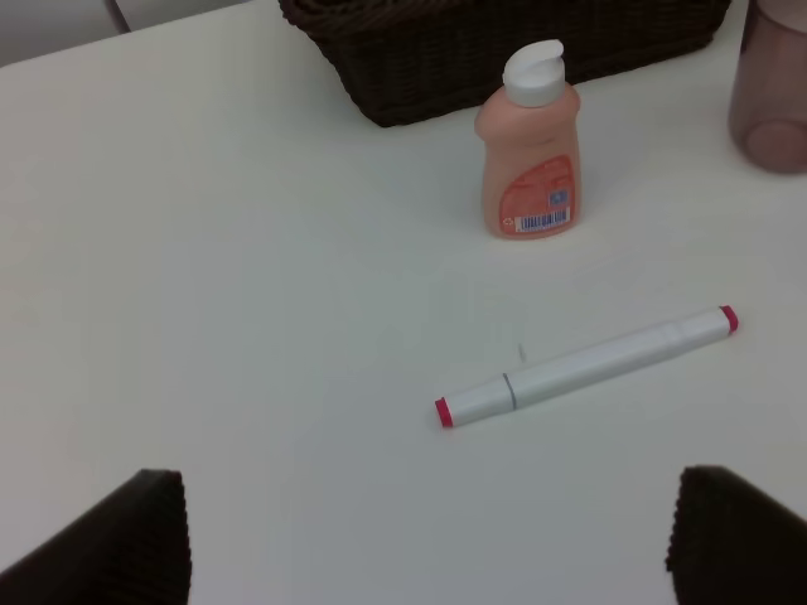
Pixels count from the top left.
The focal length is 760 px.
> I need the length of the marker.
(A) 15.6 centimetres (B) 25.3 centimetres (C) 9.7 centimetres
A
> Guess how far the marker is from the lens.
(A) 68.3 centimetres (B) 21.2 centimetres (C) 38.1 centimetres
C
> Would you say the marker is wider than 3 centimetres?
(A) No (B) Yes
A
